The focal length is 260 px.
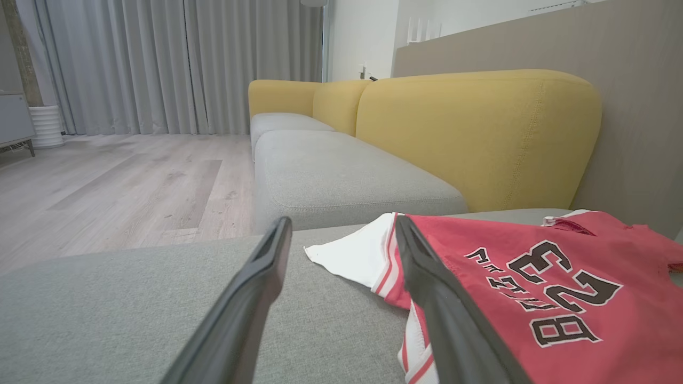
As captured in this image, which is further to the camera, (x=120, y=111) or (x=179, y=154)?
(x=120, y=111)

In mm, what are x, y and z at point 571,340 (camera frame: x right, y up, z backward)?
(200, -120, -217)

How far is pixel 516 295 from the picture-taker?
0.256 metres

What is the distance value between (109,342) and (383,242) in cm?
27.3

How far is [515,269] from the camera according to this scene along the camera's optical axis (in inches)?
12.08

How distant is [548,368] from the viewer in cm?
19.4

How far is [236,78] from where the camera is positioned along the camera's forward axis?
10.096 ft

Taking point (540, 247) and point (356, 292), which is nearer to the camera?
point (356, 292)

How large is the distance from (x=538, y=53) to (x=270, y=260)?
3.861 feet

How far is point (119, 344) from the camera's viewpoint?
0.200m

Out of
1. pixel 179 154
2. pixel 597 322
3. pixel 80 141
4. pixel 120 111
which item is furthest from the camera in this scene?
pixel 120 111

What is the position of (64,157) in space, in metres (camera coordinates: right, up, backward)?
(-2.170, 0.366, -1.941)

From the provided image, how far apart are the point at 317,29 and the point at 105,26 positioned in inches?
88.64

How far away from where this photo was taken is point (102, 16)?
2480 mm

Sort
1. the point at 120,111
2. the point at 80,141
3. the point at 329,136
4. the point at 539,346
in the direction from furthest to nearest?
the point at 120,111
the point at 80,141
the point at 329,136
the point at 539,346

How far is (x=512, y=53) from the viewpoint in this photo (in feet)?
3.132

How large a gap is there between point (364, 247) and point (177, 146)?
2.767 metres

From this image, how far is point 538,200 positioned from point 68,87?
13.370 feet

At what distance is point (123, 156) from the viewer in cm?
204.2

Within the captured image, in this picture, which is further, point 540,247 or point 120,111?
point 120,111

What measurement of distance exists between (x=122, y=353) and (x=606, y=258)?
0.496m

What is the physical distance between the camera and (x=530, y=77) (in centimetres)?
64.7

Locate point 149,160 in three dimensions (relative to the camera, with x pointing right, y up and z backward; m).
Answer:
(-1.488, 0.332, -1.981)
